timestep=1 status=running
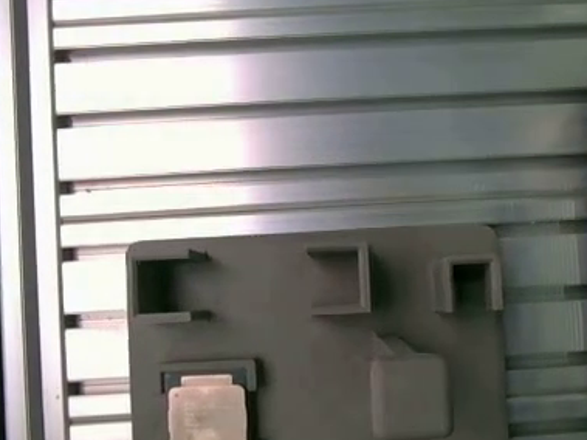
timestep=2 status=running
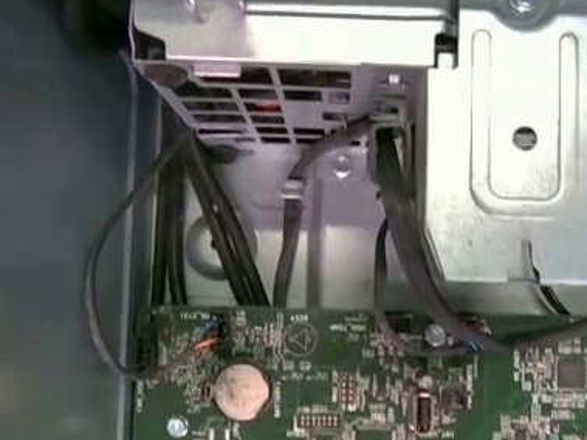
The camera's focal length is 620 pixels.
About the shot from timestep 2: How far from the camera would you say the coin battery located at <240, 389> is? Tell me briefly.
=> Close to 219mm.
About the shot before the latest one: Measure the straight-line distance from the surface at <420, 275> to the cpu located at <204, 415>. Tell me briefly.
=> roughly 147mm
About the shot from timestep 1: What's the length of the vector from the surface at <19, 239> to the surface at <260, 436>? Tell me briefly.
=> My estimate is 186mm.
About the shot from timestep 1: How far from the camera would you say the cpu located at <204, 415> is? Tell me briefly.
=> Around 340mm.
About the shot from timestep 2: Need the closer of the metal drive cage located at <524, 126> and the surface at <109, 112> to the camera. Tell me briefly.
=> The metal drive cage located at <524, 126> is the nearer one.
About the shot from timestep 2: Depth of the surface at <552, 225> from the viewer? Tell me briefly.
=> Depth: 144mm.
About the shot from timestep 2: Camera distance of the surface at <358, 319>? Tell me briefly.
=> It's about 225mm away.
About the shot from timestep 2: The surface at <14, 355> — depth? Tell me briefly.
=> Roughly 149mm.
